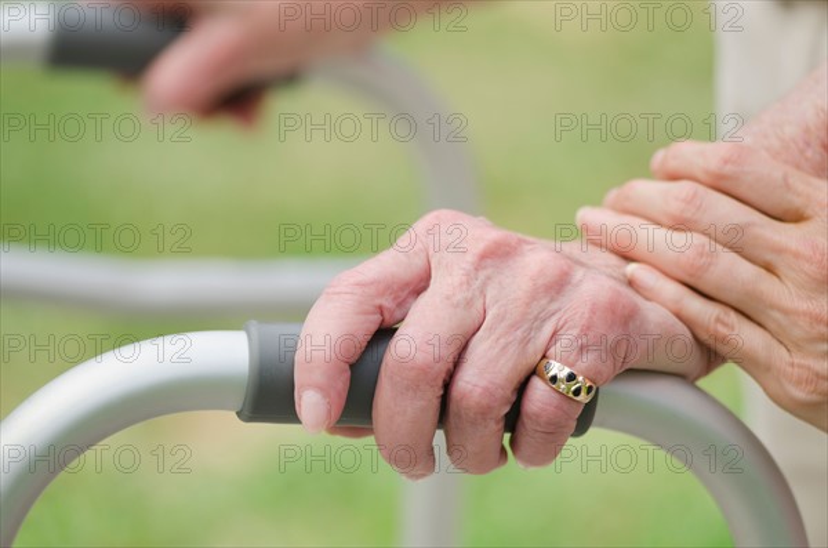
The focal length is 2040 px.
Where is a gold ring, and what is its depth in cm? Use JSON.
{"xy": [566, 380], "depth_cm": 69.5}
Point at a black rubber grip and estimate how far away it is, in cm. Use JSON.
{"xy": [362, 380], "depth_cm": 68.6}
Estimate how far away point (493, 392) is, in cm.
69.0
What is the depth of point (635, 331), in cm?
72.3
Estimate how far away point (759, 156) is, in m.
0.779
